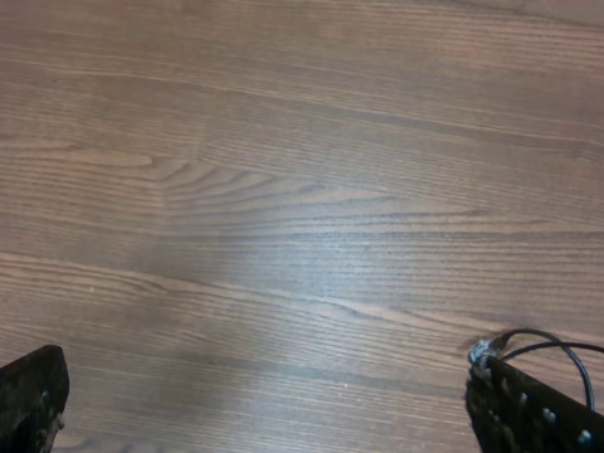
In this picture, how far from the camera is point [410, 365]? That's 16.9 inches.
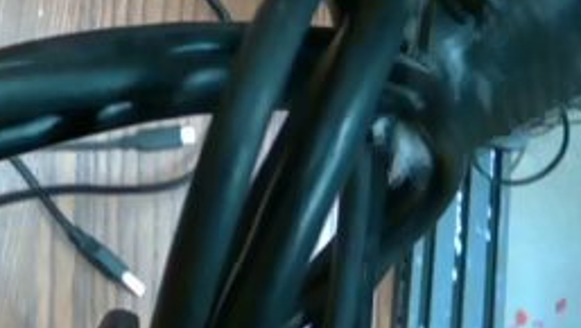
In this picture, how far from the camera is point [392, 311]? That's 17.5 inches.
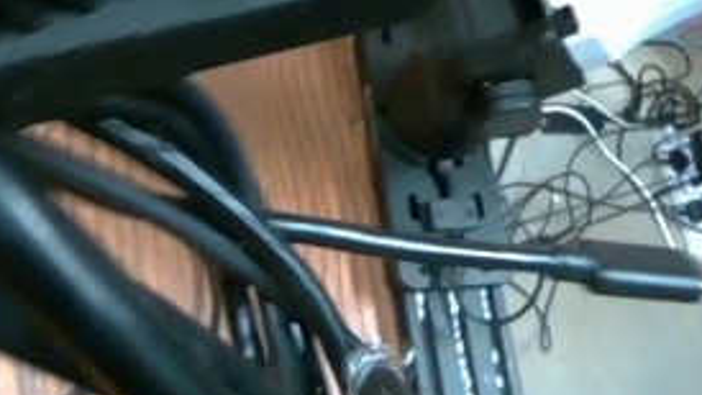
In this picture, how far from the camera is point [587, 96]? That's 63.6 inches.
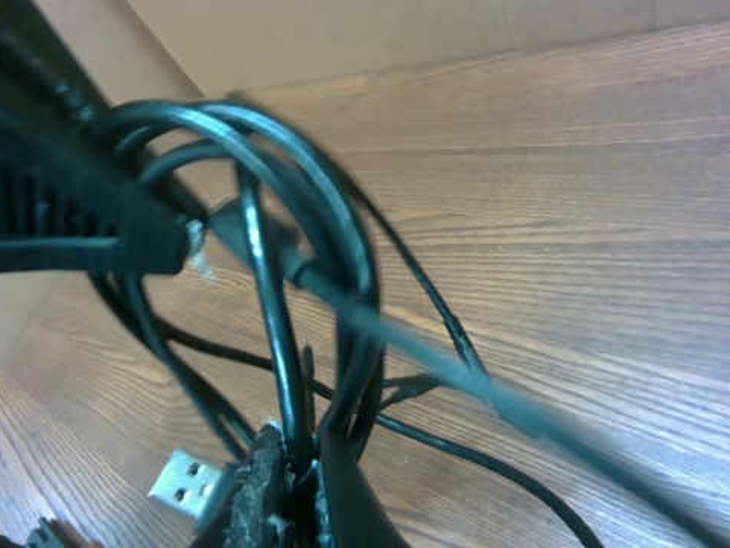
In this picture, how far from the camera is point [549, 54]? That's 24.1 inches.
